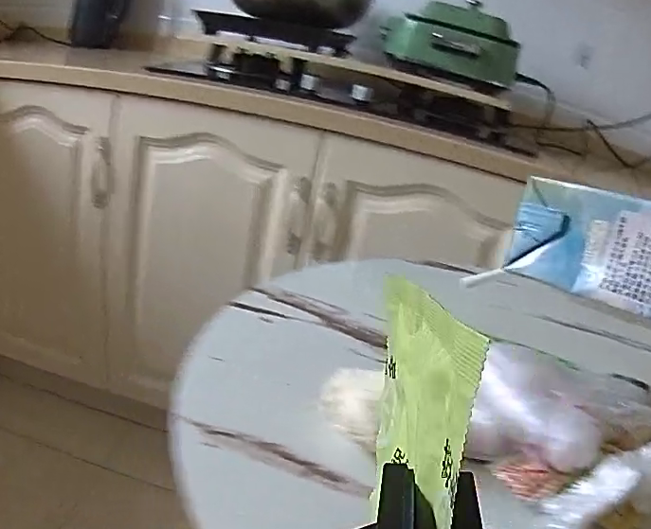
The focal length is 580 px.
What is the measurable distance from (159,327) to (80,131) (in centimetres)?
46.4

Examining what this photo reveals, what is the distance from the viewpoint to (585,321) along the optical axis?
715mm

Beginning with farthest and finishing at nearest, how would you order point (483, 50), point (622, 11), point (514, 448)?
1. point (622, 11)
2. point (483, 50)
3. point (514, 448)

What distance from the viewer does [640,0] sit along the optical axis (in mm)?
1353

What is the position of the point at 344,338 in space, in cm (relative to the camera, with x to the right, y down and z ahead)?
(1.7, 6.8, 55.9)

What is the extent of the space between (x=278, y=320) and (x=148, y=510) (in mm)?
884

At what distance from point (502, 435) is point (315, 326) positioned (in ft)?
0.733

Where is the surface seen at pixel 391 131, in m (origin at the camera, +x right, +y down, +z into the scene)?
(0.111, -0.235, 1.052)

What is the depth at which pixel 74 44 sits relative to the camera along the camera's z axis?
1534 mm

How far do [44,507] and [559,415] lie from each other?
1169 millimetres

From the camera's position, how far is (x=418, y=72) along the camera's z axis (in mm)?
1161

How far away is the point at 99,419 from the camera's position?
1450 mm

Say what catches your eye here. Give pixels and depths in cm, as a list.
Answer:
- tabletop [267,431]: 41.9 cm
- yellow-green wrapper [427,391]: 11.8 cm

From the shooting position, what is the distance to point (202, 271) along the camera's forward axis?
123.6 cm

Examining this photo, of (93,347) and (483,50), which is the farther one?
(93,347)

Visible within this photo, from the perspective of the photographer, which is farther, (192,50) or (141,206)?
(192,50)

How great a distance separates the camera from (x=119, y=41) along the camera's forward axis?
1629 millimetres

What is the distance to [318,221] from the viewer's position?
113.8 centimetres
